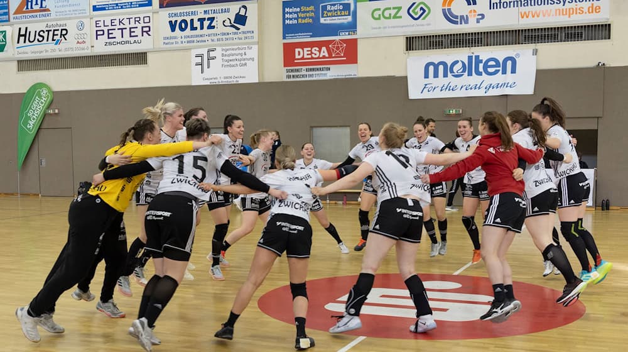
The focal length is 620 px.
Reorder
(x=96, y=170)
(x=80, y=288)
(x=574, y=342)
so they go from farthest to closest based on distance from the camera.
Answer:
(x=96, y=170)
(x=80, y=288)
(x=574, y=342)

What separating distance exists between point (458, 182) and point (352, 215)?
10.7 ft

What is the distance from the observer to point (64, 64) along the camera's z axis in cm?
1916

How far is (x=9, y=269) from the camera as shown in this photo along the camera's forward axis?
25.0ft

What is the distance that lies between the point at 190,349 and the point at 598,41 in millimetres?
13226

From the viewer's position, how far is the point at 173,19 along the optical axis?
58.3 ft

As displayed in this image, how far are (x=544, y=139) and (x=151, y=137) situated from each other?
135 inches

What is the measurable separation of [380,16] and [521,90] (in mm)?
3995

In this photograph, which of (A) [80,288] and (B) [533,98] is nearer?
(A) [80,288]

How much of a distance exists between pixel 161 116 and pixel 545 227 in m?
3.74

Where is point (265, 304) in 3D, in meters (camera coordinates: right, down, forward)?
(-0.45, 1.20, 5.75)

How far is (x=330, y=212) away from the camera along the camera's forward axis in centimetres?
1423

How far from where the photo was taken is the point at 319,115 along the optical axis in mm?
16703

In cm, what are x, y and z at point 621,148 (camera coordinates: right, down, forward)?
(721, -64, 1444)

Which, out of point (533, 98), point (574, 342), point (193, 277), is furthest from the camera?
point (533, 98)

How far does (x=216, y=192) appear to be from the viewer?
23.0 ft

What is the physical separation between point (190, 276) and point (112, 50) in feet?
44.1

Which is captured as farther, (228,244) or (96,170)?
(96,170)

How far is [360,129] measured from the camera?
8.50 metres

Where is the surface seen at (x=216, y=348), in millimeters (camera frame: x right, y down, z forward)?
(-711, 1255, 4480)

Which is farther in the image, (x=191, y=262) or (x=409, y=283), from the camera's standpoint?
(x=191, y=262)

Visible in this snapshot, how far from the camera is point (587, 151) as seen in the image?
1591cm

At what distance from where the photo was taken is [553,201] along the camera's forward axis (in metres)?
5.66
